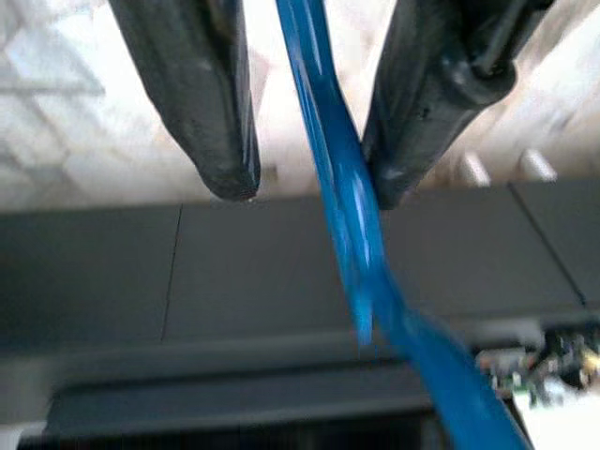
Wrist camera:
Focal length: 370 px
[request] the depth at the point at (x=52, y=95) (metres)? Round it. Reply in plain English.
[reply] Close to 0.82 metres.
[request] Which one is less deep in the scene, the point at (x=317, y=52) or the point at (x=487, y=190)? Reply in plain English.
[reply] The point at (x=317, y=52) is nearer.
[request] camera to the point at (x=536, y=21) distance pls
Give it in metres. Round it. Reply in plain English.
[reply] It's 0.06 metres away.
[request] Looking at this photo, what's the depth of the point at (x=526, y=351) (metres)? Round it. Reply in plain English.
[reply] I'd say 0.75 metres.
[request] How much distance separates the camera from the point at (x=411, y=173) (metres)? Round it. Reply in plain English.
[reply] The camera is 0.08 metres from the point at (x=411, y=173).
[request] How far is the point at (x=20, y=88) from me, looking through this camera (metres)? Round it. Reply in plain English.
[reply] About 0.80 metres from the camera.
